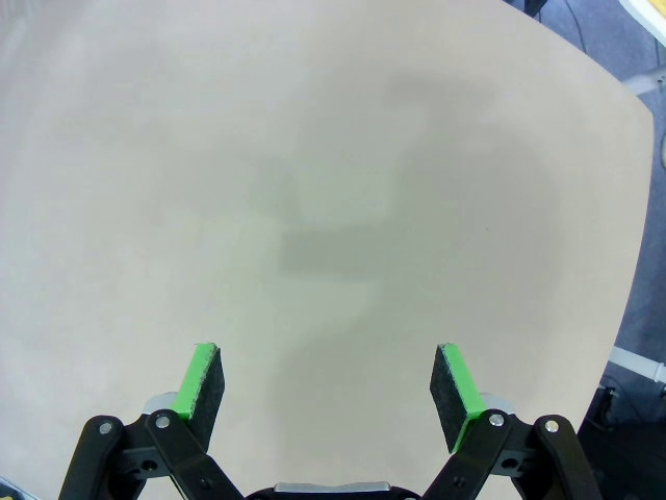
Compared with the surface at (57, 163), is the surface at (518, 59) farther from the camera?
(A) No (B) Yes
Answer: (B)
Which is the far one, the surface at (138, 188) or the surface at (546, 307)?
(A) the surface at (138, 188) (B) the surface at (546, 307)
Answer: (B)
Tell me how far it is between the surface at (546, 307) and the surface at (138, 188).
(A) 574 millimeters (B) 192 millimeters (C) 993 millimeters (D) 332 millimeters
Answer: (D)
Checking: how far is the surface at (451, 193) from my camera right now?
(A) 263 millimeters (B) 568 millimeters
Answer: (A)
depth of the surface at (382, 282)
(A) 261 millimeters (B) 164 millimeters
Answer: (A)
